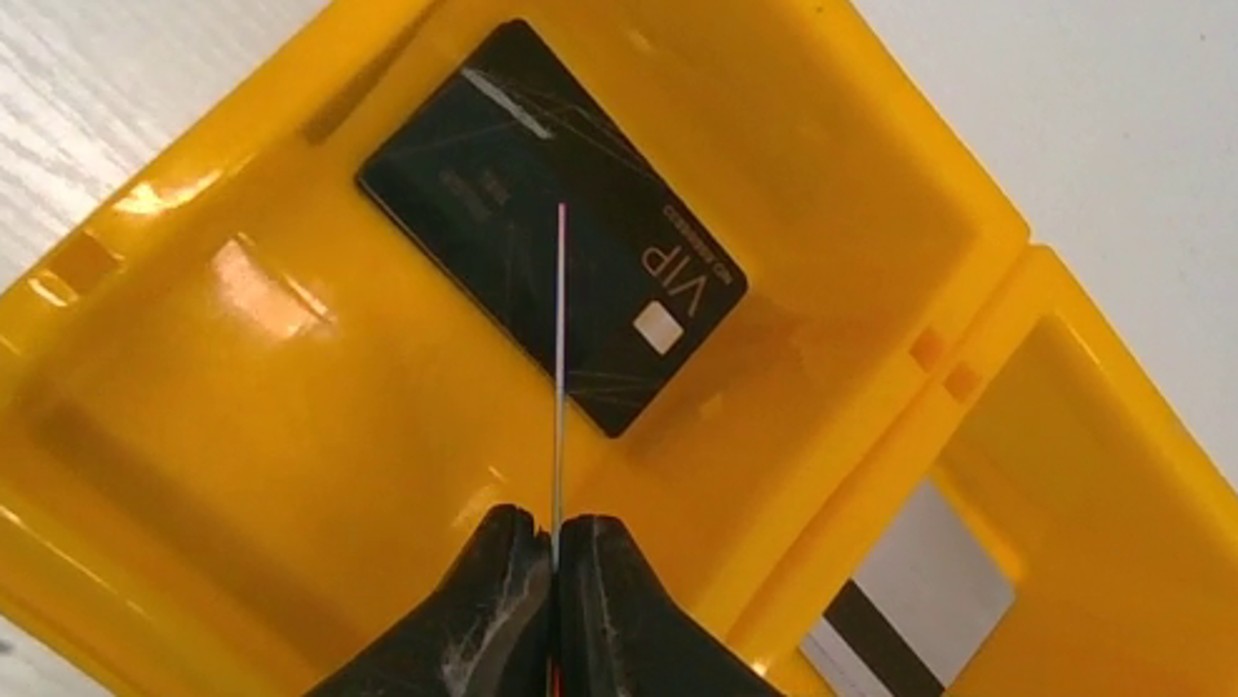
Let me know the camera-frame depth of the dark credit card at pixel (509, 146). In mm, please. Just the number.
245
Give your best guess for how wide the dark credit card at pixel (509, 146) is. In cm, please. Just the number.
5.3
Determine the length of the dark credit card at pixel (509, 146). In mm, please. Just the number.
86
